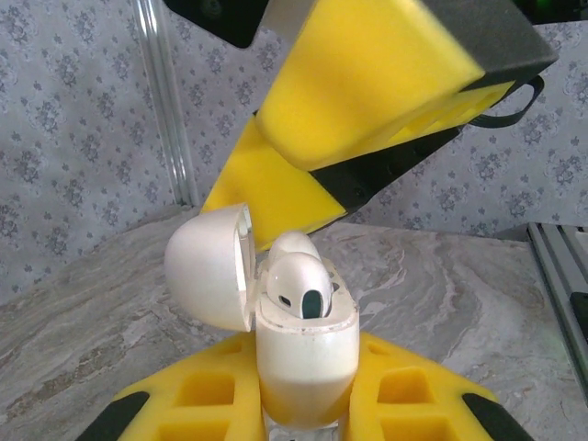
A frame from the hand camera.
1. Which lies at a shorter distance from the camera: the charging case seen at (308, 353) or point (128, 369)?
charging case seen at (308, 353)
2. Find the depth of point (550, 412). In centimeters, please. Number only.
31
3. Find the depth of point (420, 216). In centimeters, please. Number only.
70
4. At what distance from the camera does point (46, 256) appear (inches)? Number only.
23
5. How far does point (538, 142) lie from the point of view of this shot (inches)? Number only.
23
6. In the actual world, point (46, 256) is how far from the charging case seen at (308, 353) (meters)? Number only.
0.67
